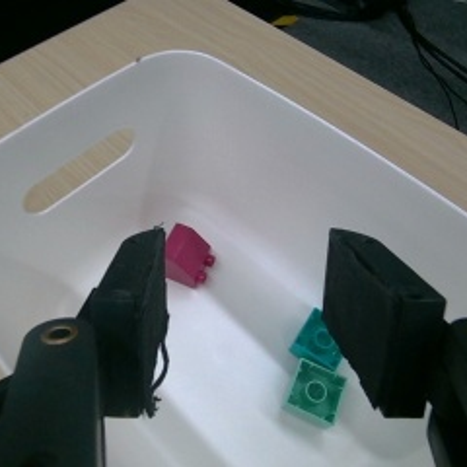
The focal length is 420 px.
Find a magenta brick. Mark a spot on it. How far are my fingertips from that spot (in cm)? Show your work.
Where the fingertips would meet: at (242, 257), depth ~ 11.2 cm
Magenta brick: at (189, 255), depth ~ 30.9 cm
Forward = object depth - fingertip depth = 30.9 - 11.2 = 19.7 cm
Right of the fingertips ~ -2.3 cm
Down from the fingertips ~ 1.0 cm
Total distance = sqrt(forward**2 + right**2 + down**2) = sqrt(19.7**2 + (-2.3)**2 + 1.0**2) = 19.9 cm
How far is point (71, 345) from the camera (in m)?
0.06
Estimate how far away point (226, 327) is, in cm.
30.8
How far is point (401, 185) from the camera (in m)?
0.20
